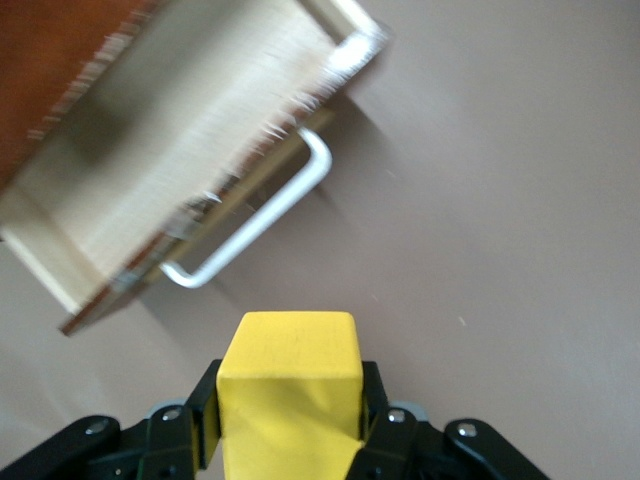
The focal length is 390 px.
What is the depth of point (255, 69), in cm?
31.9
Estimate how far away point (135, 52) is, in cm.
31.3
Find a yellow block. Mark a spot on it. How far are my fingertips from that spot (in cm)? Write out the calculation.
Where the fingertips would meet: at (296, 382), depth ≈ 16.4 cm
Yellow block: at (290, 374), depth ≈ 13.2 cm
Ahead = object depth − fingertip depth = 13.2 − 16.4 = -3.2 cm
Right of the fingertips ≈ 0.0 cm
Down from the fingertips ≈ -1.4 cm
Straight-line distance = √(ahead² + right² + down²) = √((-3.2)² + 0.0² + (-1.4)²) = 3.5 cm
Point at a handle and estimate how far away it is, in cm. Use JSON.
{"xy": [316, 169], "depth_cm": 29.7}
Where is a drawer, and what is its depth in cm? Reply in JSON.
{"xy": [192, 119], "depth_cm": 32.8}
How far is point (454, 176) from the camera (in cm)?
43.0
